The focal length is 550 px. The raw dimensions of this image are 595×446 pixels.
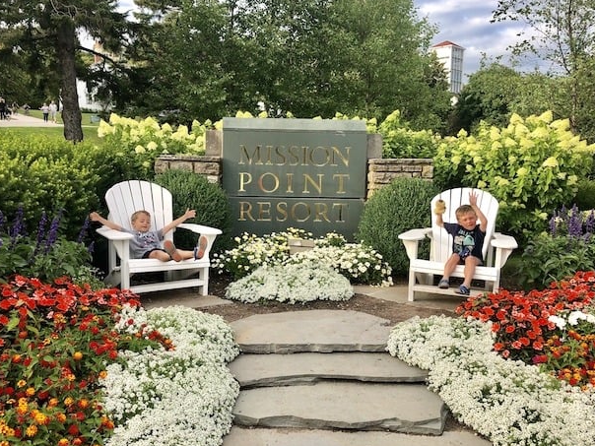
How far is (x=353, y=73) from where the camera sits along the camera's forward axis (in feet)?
44.0

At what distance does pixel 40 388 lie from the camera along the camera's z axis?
223 cm

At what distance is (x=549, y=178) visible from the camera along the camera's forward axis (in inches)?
194

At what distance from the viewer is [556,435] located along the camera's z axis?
2.32 meters

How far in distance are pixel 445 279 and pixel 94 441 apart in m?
2.80

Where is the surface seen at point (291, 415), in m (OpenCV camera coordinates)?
(-0.03, 0.90, 2.54)

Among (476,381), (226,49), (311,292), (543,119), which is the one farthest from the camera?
(226,49)

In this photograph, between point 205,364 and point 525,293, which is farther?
point 525,293

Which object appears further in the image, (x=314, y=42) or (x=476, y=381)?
(x=314, y=42)

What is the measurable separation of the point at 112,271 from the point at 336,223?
2.26m

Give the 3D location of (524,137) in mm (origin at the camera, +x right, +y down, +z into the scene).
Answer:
(2104, -794, 5116)

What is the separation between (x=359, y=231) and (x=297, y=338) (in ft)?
7.02

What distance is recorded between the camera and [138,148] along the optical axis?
544cm

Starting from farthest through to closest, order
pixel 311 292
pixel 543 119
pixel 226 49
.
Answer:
1. pixel 226 49
2. pixel 543 119
3. pixel 311 292

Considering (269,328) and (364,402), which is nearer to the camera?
(364,402)

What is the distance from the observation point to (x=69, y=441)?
203 centimetres

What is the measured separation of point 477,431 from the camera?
2545 mm

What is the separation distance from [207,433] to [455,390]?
121 cm

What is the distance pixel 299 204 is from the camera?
17.9 ft

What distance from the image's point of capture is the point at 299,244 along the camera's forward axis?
17.3 feet

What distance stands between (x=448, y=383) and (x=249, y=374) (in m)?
1.03

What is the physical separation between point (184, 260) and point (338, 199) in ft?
6.15

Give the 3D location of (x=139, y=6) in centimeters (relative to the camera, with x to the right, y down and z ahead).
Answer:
(-626, -858, 2151)
